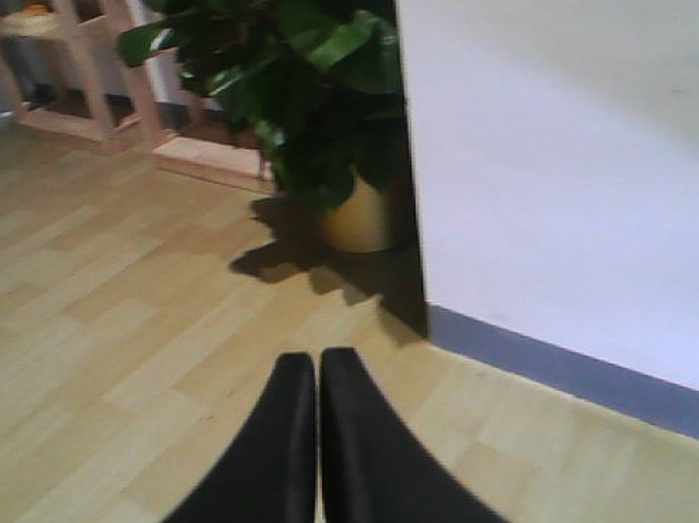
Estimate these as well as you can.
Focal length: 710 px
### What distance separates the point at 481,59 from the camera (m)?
1.12 m

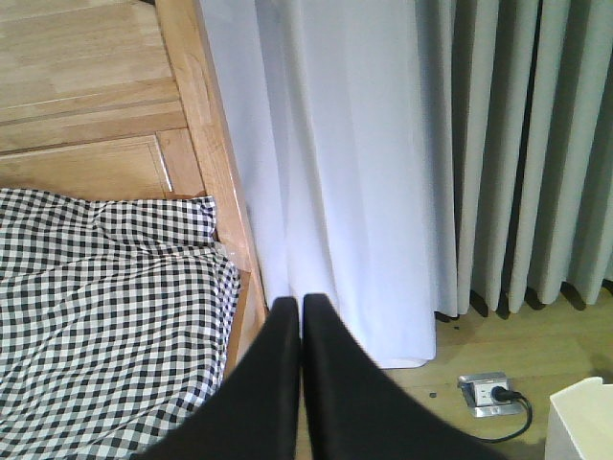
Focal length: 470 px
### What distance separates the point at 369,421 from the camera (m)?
0.07 m

